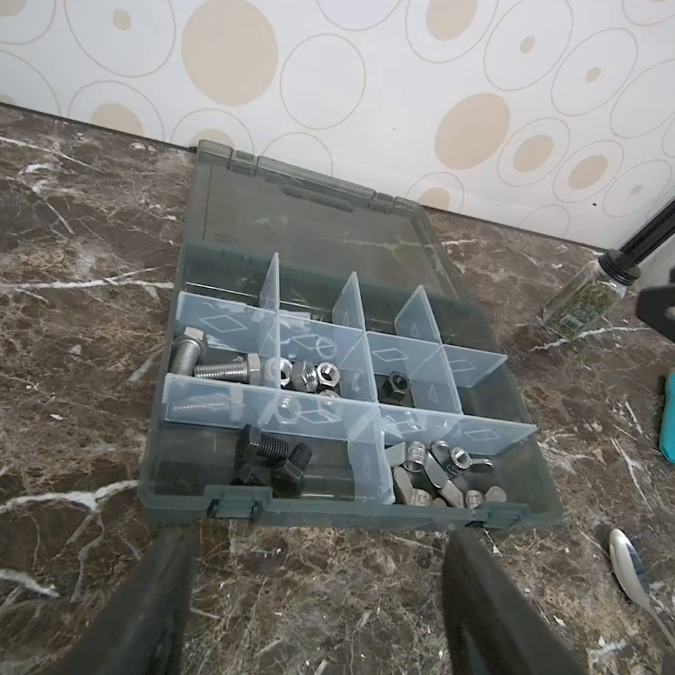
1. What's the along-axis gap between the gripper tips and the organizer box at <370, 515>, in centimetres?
About 12.9 centimetres.
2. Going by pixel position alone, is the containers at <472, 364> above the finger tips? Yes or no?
Yes.
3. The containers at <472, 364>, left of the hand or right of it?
Right.
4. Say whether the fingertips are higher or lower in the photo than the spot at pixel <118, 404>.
Lower.
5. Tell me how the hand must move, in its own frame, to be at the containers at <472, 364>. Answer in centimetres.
14.8 centimetres right, 13.5 centimetres down and 27.3 centimetres forward.
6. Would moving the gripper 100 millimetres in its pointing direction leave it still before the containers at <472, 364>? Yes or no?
Yes.
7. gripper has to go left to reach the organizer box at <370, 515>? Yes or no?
No.
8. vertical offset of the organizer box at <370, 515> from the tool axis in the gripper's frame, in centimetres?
14.4 centimetres down.
